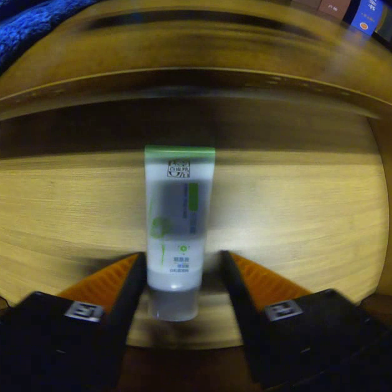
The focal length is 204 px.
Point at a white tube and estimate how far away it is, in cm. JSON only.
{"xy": [178, 220], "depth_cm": 12.5}
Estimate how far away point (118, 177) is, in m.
0.16
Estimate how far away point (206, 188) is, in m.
0.13
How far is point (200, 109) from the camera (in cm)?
16.8
